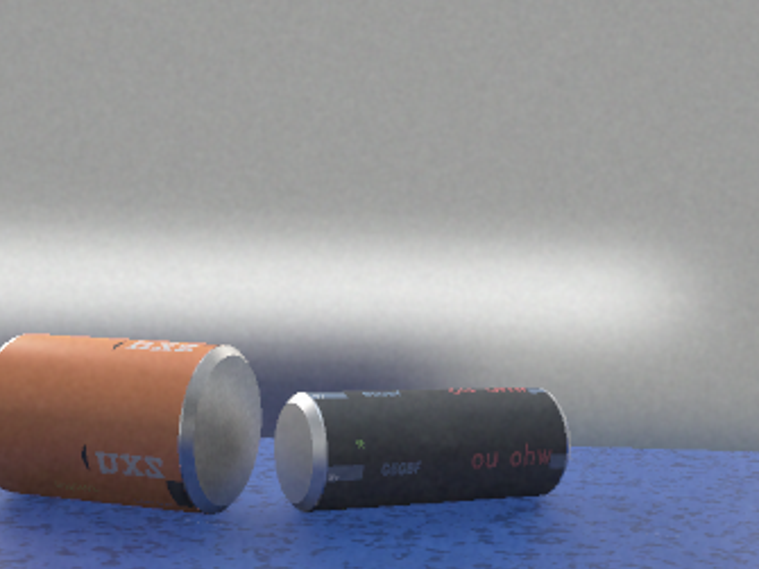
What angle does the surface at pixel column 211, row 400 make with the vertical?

1 degree

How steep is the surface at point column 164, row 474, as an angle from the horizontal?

64 degrees

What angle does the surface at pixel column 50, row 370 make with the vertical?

41 degrees

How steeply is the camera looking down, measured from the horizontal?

1 degree

